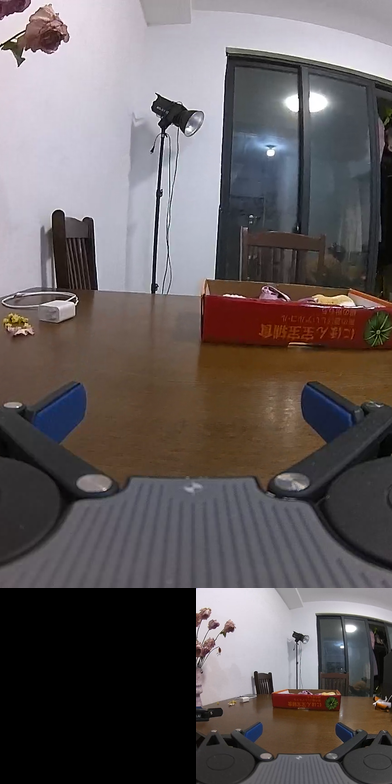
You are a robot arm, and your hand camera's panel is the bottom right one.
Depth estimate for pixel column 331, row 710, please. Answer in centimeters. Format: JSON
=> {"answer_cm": 46.3}
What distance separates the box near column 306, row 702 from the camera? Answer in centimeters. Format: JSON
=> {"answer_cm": 48.9}
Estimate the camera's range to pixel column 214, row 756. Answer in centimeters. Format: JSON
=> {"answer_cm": 4.2}
